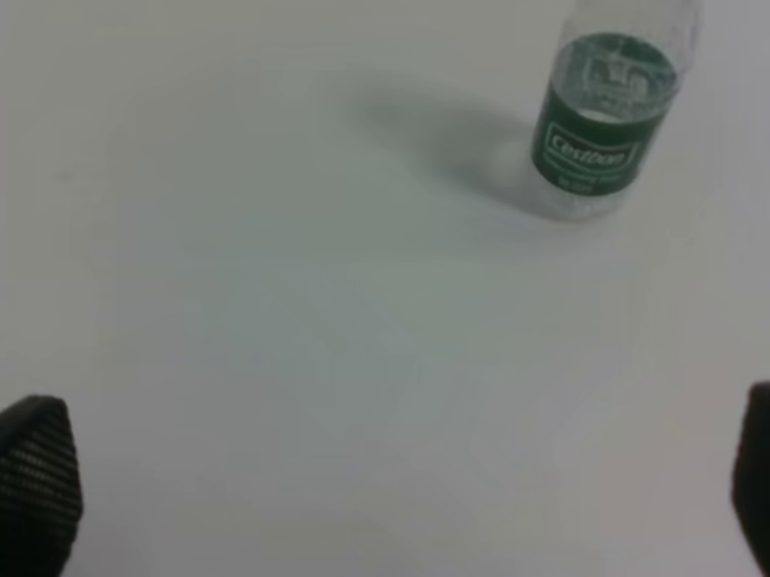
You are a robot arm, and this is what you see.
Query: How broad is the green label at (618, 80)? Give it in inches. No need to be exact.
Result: Maybe 2 in.
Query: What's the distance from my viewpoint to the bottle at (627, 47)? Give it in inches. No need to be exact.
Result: 13 in, roughly.
